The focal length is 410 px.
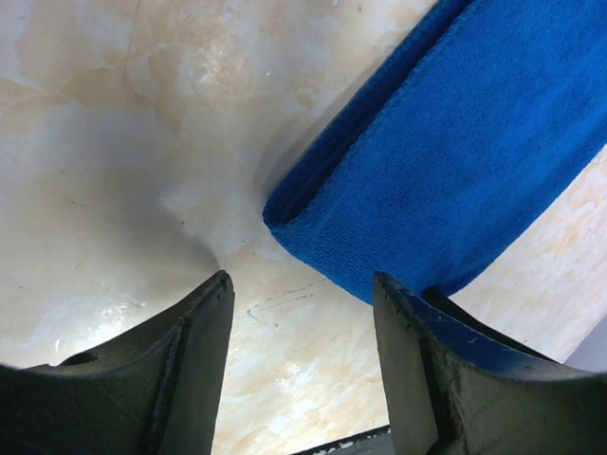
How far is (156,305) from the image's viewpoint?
145mm

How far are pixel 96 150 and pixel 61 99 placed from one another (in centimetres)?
1.5

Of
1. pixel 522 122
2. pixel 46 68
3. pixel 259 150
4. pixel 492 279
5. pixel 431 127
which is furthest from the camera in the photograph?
pixel 492 279

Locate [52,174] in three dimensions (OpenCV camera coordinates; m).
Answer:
(-0.064, -0.013, 0.103)

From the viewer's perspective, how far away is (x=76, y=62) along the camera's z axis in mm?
93

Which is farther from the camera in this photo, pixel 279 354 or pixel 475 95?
pixel 279 354

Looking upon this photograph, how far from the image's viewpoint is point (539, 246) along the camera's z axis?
321 millimetres

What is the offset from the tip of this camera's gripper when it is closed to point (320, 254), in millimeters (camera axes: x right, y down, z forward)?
(7, -9, 12)

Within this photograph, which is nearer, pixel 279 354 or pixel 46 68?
pixel 46 68

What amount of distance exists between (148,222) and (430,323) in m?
0.086

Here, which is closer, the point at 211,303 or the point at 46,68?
the point at 46,68

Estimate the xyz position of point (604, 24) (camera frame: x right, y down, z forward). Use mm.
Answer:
(133, -90, 179)

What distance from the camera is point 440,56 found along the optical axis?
0.144 metres

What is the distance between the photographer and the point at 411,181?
0.553ft

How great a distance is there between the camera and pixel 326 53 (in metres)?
0.127

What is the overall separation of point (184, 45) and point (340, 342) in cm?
17.6

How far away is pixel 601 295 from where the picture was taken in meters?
0.550

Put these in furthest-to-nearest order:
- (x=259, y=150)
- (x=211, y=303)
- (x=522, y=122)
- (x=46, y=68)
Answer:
(x=522, y=122) > (x=259, y=150) > (x=211, y=303) > (x=46, y=68)

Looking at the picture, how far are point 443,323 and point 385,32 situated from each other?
9.5 centimetres

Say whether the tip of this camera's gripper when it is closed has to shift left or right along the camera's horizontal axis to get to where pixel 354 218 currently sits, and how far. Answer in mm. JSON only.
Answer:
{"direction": "right", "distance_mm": 20}

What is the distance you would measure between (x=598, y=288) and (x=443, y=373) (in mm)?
564

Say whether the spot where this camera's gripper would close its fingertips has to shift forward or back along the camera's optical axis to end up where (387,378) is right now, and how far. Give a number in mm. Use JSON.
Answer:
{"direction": "back", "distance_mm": 27}

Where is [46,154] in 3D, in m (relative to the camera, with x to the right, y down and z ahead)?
(-0.063, -0.018, 0.100)

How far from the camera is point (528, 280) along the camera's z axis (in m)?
0.349

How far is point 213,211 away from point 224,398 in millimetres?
109

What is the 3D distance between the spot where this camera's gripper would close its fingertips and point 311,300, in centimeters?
4.7

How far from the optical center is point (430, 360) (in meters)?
0.083
